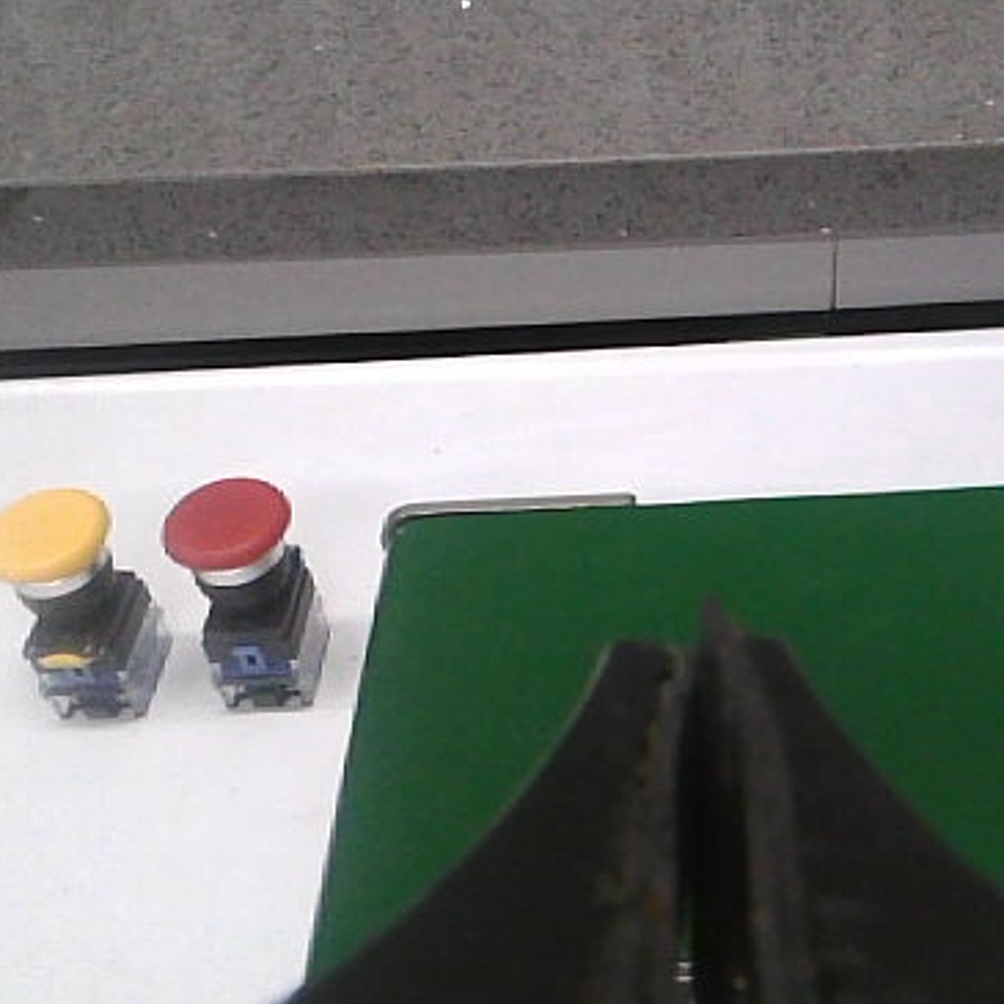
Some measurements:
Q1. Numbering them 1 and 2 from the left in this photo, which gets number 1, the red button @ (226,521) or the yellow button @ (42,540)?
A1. The yellow button.

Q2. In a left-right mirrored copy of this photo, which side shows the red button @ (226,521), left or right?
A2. Right.

